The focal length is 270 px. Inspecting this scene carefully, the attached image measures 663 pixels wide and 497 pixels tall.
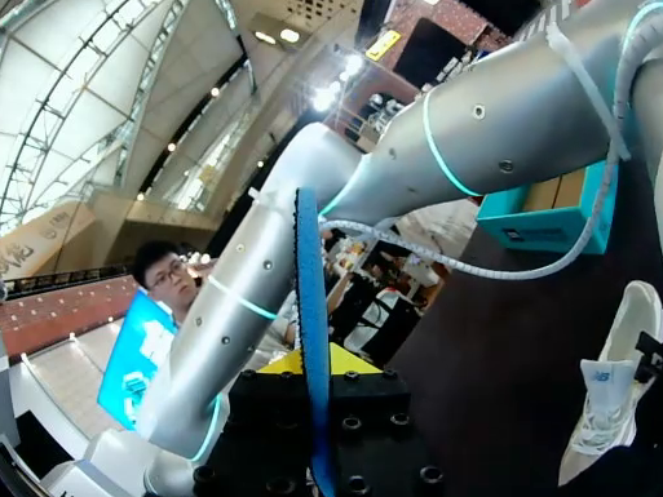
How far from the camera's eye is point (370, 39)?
16.149 feet

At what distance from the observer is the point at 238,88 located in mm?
5400

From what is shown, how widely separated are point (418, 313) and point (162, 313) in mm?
1444

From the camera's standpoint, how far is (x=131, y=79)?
2902 mm

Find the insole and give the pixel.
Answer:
[309,302]

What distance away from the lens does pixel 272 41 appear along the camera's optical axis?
16.806 ft

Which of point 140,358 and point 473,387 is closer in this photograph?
point 473,387

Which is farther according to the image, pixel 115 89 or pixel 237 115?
pixel 237 115

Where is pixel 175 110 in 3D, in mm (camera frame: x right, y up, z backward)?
(-3092, 2762, -4265)

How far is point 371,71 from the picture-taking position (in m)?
5.236

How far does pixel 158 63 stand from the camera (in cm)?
313.6

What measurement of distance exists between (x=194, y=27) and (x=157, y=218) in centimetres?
423.3

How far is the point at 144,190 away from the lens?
4656 millimetres

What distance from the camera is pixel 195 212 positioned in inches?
250.38

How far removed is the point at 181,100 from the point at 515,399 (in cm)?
605.3

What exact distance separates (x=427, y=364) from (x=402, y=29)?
682.3cm

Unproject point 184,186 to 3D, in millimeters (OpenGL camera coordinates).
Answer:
(-3510, 1483, -5716)

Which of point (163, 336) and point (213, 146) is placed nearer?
point (163, 336)
